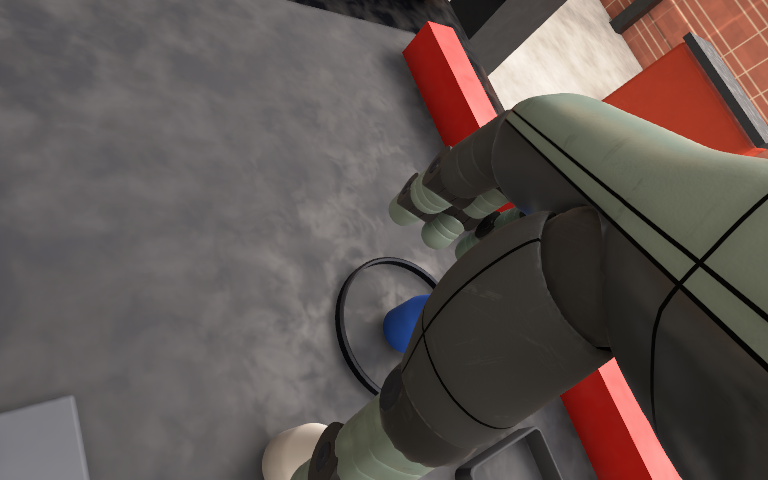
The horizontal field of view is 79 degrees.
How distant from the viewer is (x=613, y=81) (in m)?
4.172

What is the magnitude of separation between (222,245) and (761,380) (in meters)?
0.446

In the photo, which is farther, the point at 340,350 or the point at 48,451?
the point at 340,350

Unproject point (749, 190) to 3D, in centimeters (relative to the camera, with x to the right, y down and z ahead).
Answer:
(5.3, -0.7, 6.8)

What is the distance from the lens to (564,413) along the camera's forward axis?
62.4cm

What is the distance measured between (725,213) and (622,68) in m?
5.246

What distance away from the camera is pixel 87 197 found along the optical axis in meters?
0.402

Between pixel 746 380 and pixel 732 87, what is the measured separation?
150.43 inches

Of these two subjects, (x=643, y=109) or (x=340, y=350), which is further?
(x=643, y=109)

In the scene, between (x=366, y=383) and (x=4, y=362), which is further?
(x=366, y=383)

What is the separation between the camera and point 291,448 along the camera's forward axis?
1.156ft

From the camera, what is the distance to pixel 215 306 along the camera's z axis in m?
0.423

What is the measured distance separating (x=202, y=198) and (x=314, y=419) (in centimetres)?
23.8

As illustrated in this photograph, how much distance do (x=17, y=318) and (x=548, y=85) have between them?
3463 mm

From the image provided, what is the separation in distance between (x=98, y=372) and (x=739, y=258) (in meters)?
0.402

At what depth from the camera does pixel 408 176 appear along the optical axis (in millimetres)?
658

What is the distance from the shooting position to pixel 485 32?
2.016m

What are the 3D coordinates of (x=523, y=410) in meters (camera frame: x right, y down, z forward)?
(0.030, 0.036, 0.100)

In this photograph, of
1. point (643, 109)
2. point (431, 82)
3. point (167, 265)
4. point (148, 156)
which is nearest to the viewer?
point (167, 265)

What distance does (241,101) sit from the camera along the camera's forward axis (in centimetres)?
54.6

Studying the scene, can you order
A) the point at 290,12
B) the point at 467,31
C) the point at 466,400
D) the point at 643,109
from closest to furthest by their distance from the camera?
the point at 466,400 → the point at 290,12 → the point at 467,31 → the point at 643,109

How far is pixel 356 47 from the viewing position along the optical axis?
0.724 meters

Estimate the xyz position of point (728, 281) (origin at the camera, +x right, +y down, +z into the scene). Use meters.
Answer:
(0.046, 0.006, 0.063)
